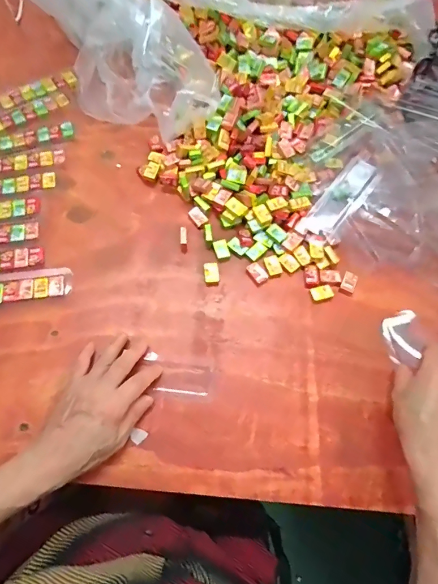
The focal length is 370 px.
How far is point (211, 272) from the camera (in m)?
0.460
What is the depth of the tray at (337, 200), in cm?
48.1
